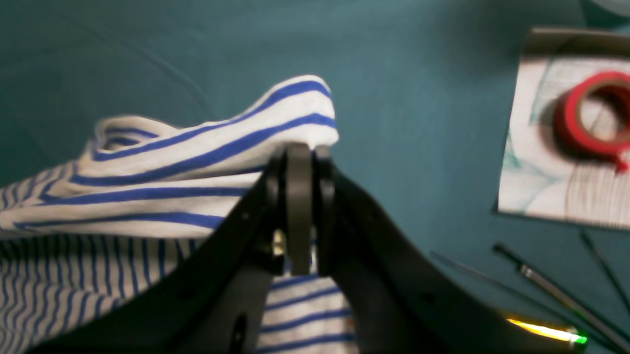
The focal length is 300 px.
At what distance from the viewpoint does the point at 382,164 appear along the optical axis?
8.57 inches

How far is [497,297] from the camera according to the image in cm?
19.7

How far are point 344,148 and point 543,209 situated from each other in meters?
0.133

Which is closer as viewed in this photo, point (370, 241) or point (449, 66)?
point (370, 241)

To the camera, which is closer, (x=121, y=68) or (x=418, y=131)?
(x=418, y=131)

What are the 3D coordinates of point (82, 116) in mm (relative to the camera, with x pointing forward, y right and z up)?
(292, -230, 60)

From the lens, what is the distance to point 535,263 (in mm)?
192

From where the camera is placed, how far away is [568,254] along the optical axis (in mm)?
188

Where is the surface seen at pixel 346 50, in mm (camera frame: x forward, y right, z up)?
(225, 23, 93)

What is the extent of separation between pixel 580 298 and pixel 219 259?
227 millimetres

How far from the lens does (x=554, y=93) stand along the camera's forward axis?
7.48 inches

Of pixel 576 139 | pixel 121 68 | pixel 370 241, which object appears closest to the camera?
pixel 370 241

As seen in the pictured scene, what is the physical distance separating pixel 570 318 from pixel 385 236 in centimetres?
19.5

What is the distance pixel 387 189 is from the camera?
217mm

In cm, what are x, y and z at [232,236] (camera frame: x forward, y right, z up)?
(7.4, -2.0, -1.5)

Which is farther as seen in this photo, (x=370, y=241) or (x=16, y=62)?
(x=16, y=62)

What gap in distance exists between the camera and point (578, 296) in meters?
0.186

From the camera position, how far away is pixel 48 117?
30.6 centimetres

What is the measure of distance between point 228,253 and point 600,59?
24.0cm

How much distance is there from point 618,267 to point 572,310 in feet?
0.122

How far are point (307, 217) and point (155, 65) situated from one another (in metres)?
0.253

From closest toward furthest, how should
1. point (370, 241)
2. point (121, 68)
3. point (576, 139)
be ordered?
point (370, 241)
point (576, 139)
point (121, 68)

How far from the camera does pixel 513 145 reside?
0.642 ft
